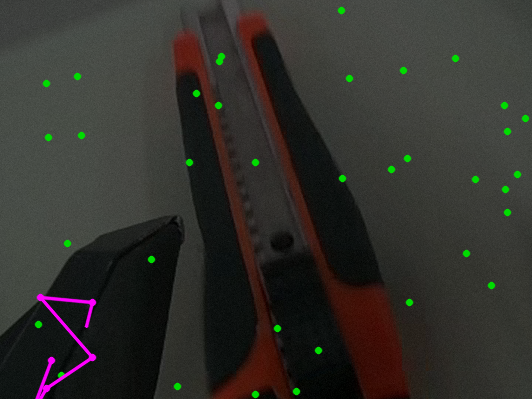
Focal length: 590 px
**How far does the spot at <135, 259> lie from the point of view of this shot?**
Approx. 8.3 cm.

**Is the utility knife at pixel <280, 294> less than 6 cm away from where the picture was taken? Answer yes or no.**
No.

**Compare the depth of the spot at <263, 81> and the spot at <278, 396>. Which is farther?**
The spot at <263, 81>.

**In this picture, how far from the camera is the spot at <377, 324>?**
Approx. 10.8 cm.

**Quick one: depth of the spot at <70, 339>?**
Approx. 6.5 cm.

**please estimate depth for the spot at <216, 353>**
Approx. 11.3 cm.

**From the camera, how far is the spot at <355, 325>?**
Approx. 10.8 cm.

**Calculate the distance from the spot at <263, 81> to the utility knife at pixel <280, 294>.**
Approx. 5.4 cm.

